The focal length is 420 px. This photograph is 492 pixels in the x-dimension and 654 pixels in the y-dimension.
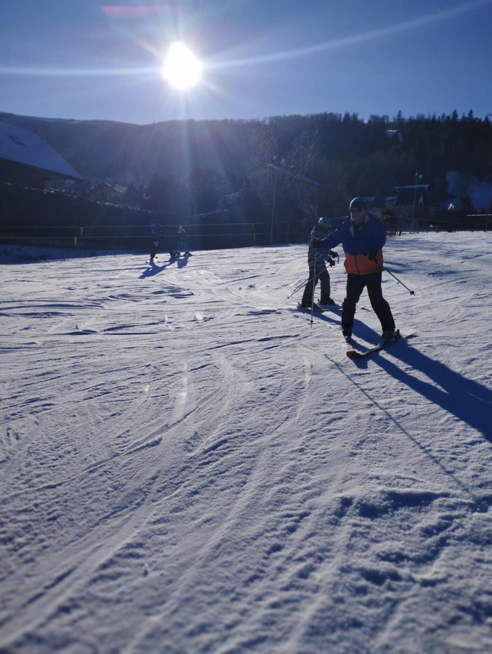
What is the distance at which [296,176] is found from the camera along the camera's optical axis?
3800cm

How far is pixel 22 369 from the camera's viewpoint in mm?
4484

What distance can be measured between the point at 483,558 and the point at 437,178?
83.3 m

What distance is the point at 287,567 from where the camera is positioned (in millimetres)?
1829

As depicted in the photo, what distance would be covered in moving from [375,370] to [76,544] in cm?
315

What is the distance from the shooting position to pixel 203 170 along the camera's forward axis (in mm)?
35812

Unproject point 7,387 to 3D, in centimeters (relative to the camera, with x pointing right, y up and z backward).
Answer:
(-227, -58, -396)

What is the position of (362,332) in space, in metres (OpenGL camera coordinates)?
(1.62, -0.07, -5.78)

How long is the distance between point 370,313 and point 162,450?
4.92m

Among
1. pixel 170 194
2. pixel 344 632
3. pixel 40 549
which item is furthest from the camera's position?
pixel 170 194

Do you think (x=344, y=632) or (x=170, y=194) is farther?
(x=170, y=194)

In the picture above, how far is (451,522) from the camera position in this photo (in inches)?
81.0

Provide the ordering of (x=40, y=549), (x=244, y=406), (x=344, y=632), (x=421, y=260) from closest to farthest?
(x=344, y=632), (x=40, y=549), (x=244, y=406), (x=421, y=260)

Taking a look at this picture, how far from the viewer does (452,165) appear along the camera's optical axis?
7981 cm

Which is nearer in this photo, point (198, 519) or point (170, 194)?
point (198, 519)

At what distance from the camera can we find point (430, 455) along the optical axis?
265 cm

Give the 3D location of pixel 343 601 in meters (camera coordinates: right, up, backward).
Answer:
(0.39, -1.09, -1.66)

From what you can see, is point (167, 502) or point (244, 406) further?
point (244, 406)

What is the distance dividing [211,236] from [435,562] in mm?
25487

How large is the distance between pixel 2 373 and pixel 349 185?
6330 centimetres

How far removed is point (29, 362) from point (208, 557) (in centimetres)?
367

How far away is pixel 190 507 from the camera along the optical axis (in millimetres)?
2230

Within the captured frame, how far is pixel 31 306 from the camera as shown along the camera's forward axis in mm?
7875
